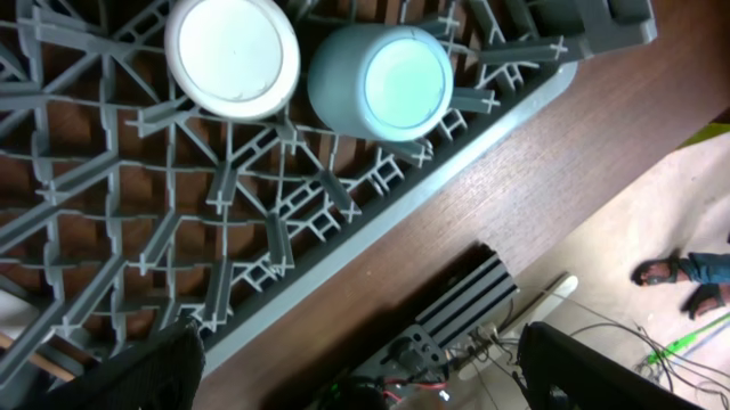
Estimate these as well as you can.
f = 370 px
Question: Figure out the distance from the fingertips to the light-blue cup. I need it in inches. Tell me briefly.
Answer: Looks like 5.3 inches.

